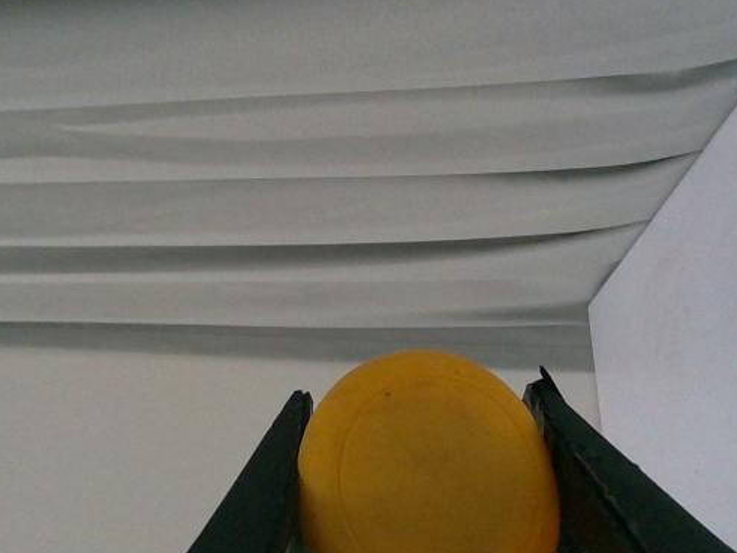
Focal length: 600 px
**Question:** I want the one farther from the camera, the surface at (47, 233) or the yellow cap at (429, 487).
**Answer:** Of the surface at (47, 233) and the yellow cap at (429, 487), the one with the larger depth is the surface at (47, 233).

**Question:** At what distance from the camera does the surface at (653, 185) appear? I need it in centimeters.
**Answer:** From the lens, the surface at (653, 185) is about 55.3 cm away.

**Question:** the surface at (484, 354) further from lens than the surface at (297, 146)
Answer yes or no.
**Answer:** Yes.

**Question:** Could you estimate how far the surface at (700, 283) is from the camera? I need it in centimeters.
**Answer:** The camera is separated from the surface at (700, 283) by 52.4 cm.

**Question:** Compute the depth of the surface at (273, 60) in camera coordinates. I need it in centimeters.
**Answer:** The scene depth at the surface at (273, 60) is 35.8 cm.

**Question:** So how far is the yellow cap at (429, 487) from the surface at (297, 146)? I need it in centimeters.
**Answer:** distance from the yellow cap at (429, 487) to the surface at (297, 146) is roughly 40.8 cm

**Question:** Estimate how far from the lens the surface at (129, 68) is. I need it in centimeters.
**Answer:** From the lens, the surface at (129, 68) is about 35.7 cm away.

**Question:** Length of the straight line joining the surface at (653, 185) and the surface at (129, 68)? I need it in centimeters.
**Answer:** The segment joining the surface at (653, 185) and the surface at (129, 68) has a length of 45.5 cm.

